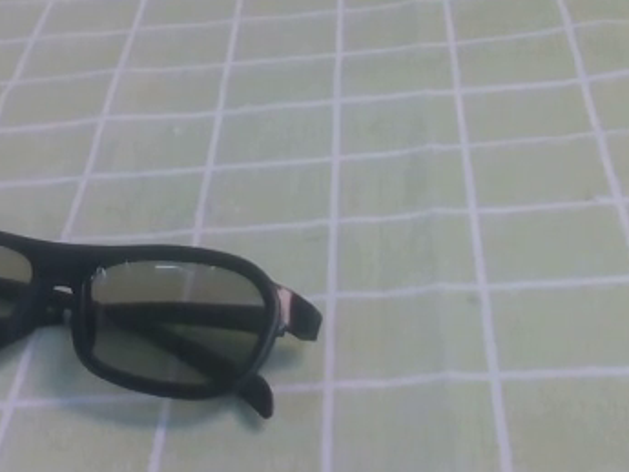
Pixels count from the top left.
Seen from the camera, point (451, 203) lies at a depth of 15.7 in.
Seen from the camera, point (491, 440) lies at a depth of 12.1 in.
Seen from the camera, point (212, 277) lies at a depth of 14.2 in.
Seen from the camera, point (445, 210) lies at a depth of 15.6 in.
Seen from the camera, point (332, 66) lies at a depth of 19.2 in.
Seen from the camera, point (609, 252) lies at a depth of 14.4 in.
